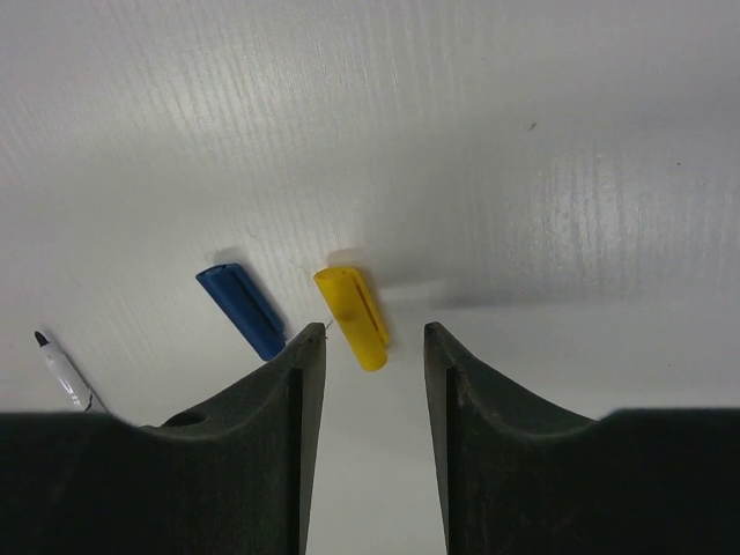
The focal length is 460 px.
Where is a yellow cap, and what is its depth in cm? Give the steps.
Location: (342, 288)
Opposite edges: (338, 326), (375, 306)
Size in pixels = sqrt((375 - 338)**2 + (326 - 306)**2) = 42 px
Actual size ~ 1.5 cm
Depth = focal length * actual size / size in pixels = 460 * 1.5 / 42 = 16.4 cm
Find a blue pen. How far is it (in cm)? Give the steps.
Location: (229, 286)
Opposite edges: (230, 319), (261, 294)
Size in pixels = sqrt((261 - 230)**2 + (319 - 294)**2) = 40 px
Actual size ~ 1.4 cm
Depth = focal length * actual size / size in pixels = 460 * 1.4 / 40 = 16.1 cm
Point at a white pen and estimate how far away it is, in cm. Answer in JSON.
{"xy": [83, 399], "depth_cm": 21.3}
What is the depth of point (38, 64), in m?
0.14
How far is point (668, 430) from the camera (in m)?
0.03
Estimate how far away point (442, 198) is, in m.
0.14
